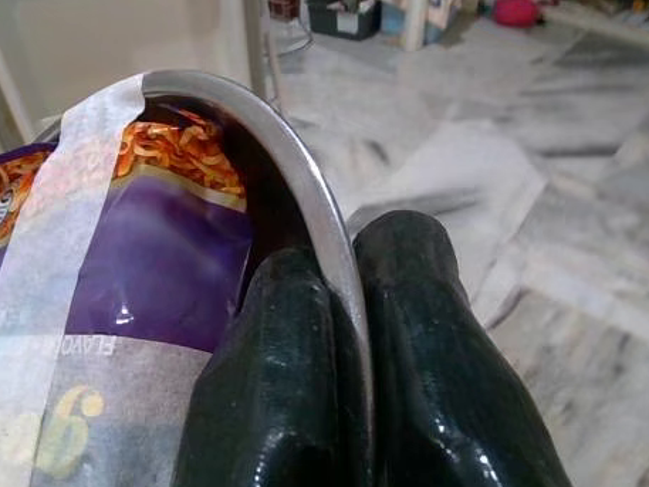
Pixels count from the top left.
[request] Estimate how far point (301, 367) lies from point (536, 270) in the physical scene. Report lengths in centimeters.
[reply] I'd say 112.3cm.
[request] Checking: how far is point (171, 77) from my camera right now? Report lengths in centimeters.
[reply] About 12.6cm from the camera.
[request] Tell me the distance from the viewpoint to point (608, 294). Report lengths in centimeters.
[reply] That's 107.4cm.
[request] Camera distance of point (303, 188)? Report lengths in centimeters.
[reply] Looks like 9.9cm.
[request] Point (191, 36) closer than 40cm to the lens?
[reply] No.
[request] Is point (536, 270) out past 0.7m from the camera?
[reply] Yes.
